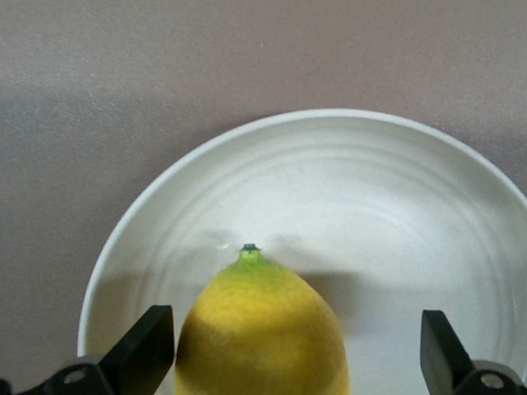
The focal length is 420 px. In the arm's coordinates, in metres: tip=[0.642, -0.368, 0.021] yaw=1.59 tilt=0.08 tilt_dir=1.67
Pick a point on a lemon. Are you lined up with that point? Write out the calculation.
Lemon: pixel (261, 361)
Spot straight below the gripper: (298, 329)
Error right in the image ≈ -0.011 m
Error up in the image ≈ 0.006 m (measured in the arm's xy plane; from this camera angle, the point appears below the landing spot)
Image right, in the arm's axes = (cos(yaw), sin(yaw)) = (cos(1.59), sin(1.59)) = (-0.019, 1.000)
Image up, in the arm's axes = (-sin(yaw), cos(yaw)) = (-1.000, -0.019)
Move = error right × image right + error up × image up = -0.011 × (-0.019, 1.000) + 0.006 × (-1.000, -0.019) = (-0.006, -0.011) m
New position = tip + move = (0.642, -0.368) + (-0.006, -0.011) = (0.636, -0.379) m
Length of the move = √((-0.006)² + (-0.011)²) = 0.013 m
Lined up (within 0.02 m)? 0.013 < 0.02, so yes
